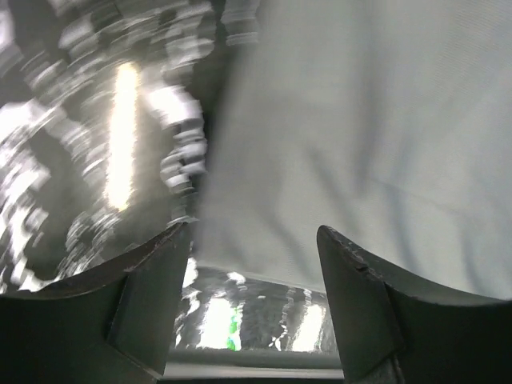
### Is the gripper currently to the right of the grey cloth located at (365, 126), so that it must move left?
No

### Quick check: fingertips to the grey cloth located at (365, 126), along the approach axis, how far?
80 mm

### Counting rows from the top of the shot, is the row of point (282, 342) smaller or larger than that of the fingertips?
Larger

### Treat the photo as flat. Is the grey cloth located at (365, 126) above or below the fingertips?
Above

